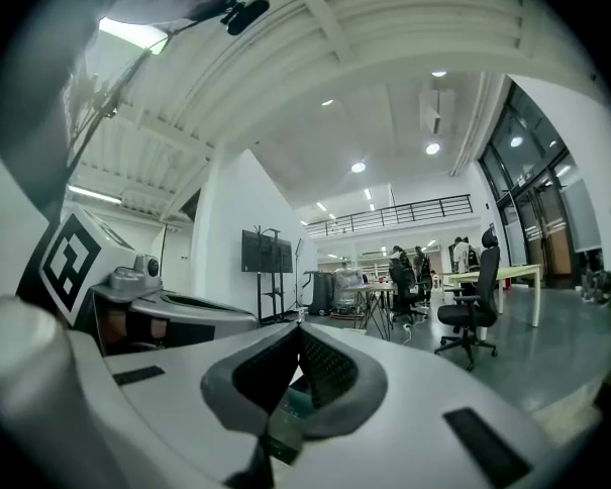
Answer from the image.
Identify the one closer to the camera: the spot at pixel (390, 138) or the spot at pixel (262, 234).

spot at pixel (262, 234)

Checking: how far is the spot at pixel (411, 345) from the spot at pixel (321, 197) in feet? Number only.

22.9

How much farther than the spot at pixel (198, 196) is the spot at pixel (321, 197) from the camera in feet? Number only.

17.0

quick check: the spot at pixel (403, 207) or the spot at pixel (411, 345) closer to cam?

spot at pixel (411, 345)

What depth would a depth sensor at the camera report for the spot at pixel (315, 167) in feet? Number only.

18.6

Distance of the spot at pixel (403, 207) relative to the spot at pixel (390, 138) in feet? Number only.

8.4

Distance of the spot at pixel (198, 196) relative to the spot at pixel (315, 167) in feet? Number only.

15.3

